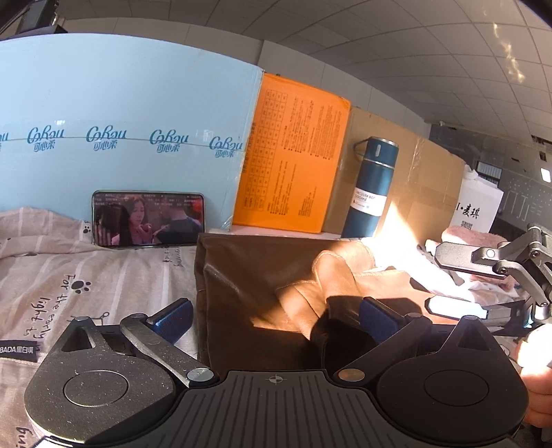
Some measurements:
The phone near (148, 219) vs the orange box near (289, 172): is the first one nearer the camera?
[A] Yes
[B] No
A
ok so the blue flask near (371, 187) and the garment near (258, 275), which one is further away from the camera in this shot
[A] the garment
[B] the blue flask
B
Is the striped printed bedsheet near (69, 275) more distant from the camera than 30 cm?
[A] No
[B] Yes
A
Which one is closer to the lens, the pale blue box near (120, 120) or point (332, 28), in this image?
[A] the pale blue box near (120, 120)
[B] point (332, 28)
A
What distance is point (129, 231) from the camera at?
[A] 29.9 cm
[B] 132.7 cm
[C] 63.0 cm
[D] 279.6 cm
A
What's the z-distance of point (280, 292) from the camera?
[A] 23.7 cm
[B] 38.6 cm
A
